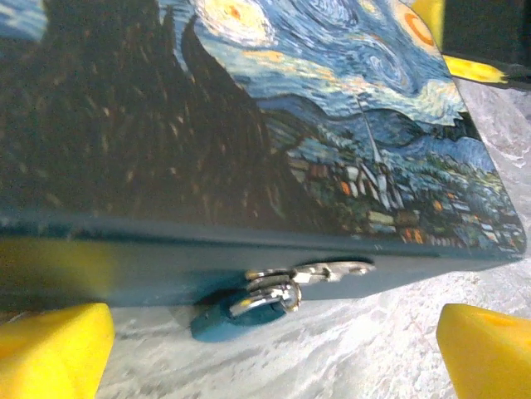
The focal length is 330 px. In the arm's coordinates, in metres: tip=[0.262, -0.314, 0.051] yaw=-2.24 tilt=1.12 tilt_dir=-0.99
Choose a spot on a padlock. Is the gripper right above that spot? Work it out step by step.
Padlock: pixel (236, 312)
Spot straight below the gripper: (270, 320)
Error right in the image ≈ -0.010 m
Error up in the image ≈ 0.001 m
Image right, in the arm's axes = (cos(yaw), sin(yaw)) = (cos(-2.24), sin(-2.24)) = (-0.620, -0.784)
Image up, in the arm's axes = (-sin(yaw), cos(yaw)) = (0.784, -0.620)
Move = error right · image right + error up · image up = -0.010 · (-0.620, -0.784) + 0.001 · (0.784, -0.620) = (0.007, 0.007) m
New position = tip + move = (0.262, -0.314) + (0.007, 0.007) = (0.269, -0.307) m
Length of the move = √(0.007² + 0.007²) = 0.010 m
Lined up (within 0.02 m)? 0.010 < 0.02, so yes
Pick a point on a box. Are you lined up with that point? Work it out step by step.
Box: pixel (333, 166)
Spot straight below the gripper: (270, 320)
Error right in the image ≈ -0.007 m, after correcting for the viewing angle (in raw pixels, the point is right of the landing spot)
Error up in the image ≈ 0.028 m
Image right, in the arm's axes = (cos(yaw), sin(yaw)) = (cos(-2.24), sin(-2.24)) = (-0.620, -0.784)
Image up, in the arm's axes = (-sin(yaw), cos(yaw)) = (0.784, -0.620)
Move = error right · image right + error up · image up = -0.007 · (-0.620, -0.784) + 0.028 · (0.784, -0.620) = (0.026, -0.012) m
New position = tip + move = (0.262, -0.314) + (0.026, -0.012) = (0.288, -0.326) m
Length of the move = √(0.026² + (-0.012)²) = 0.029 m
Lined up (within 0.02 m)? 0.029 ≥ 0.02, so no
